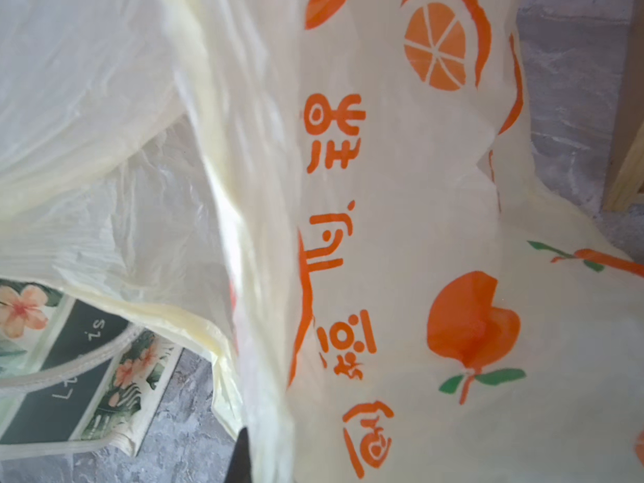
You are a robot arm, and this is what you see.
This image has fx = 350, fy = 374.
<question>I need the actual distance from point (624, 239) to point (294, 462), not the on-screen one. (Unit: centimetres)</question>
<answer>Straight line: 26.5 centimetres.</answer>
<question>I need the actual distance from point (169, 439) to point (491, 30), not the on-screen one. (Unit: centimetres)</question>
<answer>Straight line: 39.2 centimetres.</answer>
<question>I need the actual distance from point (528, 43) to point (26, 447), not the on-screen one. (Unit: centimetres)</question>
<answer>Straight line: 52.6 centimetres.</answer>
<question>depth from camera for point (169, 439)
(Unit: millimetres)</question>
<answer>Estimated at 330 millimetres.</answer>
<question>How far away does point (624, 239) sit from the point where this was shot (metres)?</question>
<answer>0.258 metres or so.</answer>
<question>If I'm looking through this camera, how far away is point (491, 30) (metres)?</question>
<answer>0.180 metres, roughly.</answer>
